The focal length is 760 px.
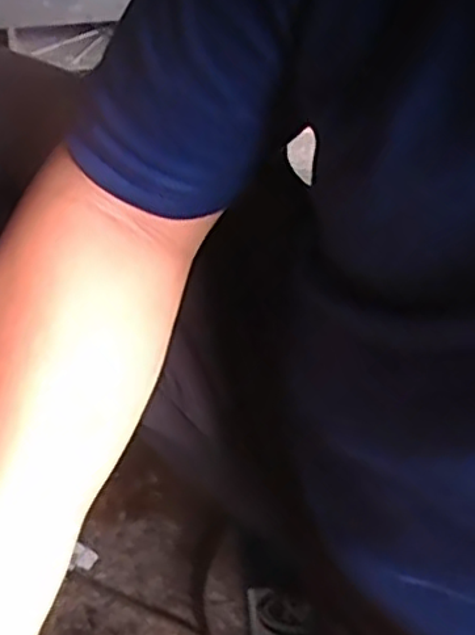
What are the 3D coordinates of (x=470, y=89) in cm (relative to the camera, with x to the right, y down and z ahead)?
(6.7, -6.6, 21.9)

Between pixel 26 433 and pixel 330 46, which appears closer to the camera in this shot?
pixel 330 46

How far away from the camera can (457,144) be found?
23.0 cm

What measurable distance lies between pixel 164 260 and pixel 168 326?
34 millimetres

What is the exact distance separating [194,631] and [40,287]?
51.6cm

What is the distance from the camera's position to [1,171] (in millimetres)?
491

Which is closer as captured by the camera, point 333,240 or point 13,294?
point 333,240

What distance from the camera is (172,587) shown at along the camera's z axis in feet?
2.628

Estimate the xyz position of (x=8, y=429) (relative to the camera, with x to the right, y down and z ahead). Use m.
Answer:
(-0.100, 0.048, 0.334)

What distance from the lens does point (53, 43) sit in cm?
132.6

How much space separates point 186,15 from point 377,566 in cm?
24.2

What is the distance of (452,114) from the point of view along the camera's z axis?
226 millimetres

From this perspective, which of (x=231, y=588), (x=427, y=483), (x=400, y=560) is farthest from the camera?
(x=231, y=588)

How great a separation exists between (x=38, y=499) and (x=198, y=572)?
1.670ft

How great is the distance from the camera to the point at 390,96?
24.4cm

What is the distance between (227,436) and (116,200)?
0.635 feet

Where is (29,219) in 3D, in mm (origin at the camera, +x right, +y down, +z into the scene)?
(-101, -47, 361)

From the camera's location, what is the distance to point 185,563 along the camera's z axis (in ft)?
2.693

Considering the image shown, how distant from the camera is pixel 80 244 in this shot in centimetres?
35.8

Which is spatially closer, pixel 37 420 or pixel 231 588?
pixel 37 420

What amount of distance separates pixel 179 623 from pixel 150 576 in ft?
0.191

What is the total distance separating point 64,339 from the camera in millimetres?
348

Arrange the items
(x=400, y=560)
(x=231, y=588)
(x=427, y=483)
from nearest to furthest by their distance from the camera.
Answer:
(x=427, y=483), (x=400, y=560), (x=231, y=588)
